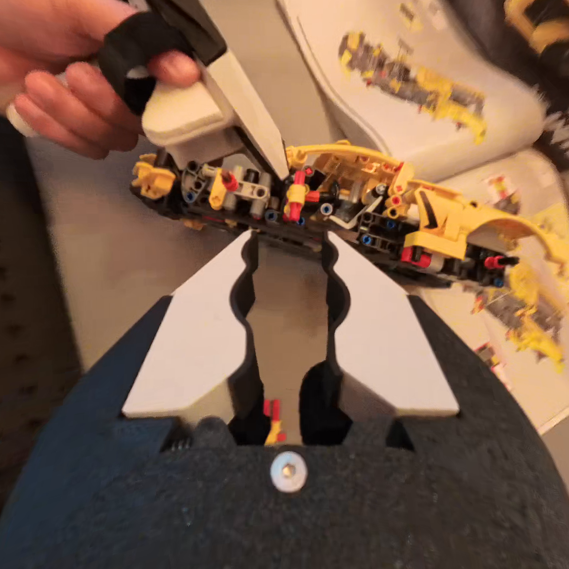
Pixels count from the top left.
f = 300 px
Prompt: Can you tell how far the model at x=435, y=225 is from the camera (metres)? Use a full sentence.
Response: The z-distance from the camera to the model at x=435, y=225 is 0.159 m.

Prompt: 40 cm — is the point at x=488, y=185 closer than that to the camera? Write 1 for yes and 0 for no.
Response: 1

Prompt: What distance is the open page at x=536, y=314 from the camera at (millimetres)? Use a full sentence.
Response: The camera is separated from the open page at x=536, y=314 by 301 mm.

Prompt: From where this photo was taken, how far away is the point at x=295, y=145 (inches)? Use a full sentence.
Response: The point at x=295, y=145 sits 11.2 in from the camera.

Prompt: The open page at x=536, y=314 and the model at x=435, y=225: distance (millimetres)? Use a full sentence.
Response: In the real scene, the open page at x=536, y=314 and the model at x=435, y=225 are separated by 234 mm, point to point.

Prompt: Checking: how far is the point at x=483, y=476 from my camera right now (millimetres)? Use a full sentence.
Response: In this image, the depth of the point at x=483, y=476 is roughly 54 mm.

